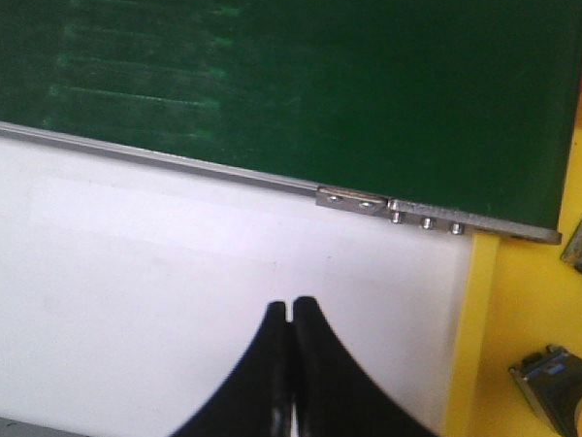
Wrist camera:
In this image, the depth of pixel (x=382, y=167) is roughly twenty-two centimetres.
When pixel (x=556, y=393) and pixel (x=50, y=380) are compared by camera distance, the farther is pixel (x=50, y=380).
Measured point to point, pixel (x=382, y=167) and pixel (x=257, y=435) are seventeen centimetres apart.
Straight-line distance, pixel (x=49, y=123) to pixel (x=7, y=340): fifteen centimetres.
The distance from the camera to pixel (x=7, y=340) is twenty-nine centimetres.
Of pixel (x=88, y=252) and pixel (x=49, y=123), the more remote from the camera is pixel (x=88, y=252).
